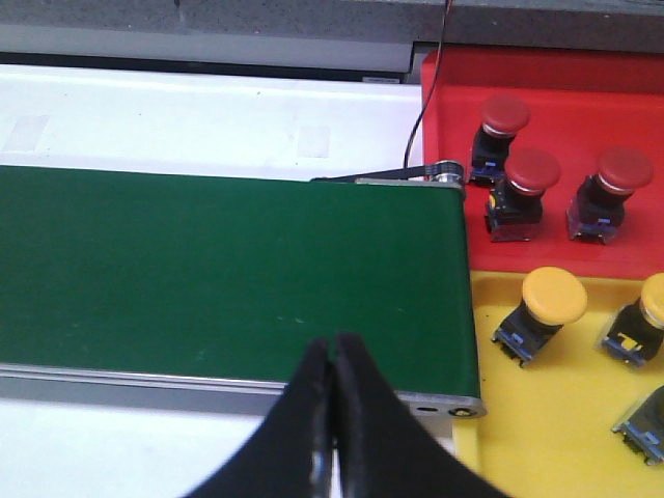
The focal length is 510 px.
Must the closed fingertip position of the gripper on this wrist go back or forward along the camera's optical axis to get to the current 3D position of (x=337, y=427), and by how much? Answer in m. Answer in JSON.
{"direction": "back", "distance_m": 0.028}

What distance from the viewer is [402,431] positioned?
0.245 ft

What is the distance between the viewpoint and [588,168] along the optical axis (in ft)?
1.51

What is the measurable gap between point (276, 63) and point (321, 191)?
0.23 meters

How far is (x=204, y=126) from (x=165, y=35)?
10.1 cm

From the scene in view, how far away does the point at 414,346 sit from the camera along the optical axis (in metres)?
0.30

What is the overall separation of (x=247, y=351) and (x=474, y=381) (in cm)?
13.1

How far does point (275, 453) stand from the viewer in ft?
0.23

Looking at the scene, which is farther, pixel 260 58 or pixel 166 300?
pixel 260 58

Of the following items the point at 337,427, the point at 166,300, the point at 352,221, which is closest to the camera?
the point at 337,427

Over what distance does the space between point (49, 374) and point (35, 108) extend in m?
0.33

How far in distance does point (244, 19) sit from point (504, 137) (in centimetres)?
25.9

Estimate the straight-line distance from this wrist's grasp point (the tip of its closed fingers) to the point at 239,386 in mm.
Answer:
192

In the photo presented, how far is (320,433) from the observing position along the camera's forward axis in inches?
2.97

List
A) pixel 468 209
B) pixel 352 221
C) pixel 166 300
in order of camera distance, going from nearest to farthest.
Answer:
1. pixel 166 300
2. pixel 352 221
3. pixel 468 209

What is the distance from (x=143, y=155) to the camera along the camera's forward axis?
0.48m

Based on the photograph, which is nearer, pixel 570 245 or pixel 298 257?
pixel 298 257

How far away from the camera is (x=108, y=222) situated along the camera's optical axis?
35.3 cm

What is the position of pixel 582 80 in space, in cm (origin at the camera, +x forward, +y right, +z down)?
(50.3, 24.7, -15.3)

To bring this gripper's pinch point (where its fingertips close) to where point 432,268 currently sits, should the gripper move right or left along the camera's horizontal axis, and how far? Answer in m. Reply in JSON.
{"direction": "right", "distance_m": 0.064}

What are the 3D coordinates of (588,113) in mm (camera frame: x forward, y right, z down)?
(499, 252, -119)

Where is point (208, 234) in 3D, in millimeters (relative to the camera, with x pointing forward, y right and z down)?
(346, -82, -1)

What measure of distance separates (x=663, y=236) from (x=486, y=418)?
21.9cm

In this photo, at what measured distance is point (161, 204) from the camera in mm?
360

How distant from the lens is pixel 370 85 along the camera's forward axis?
0.53 m

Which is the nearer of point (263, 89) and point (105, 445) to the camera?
point (105, 445)

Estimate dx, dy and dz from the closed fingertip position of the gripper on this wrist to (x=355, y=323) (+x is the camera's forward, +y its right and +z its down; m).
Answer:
(0.194, 0.013, 0.020)
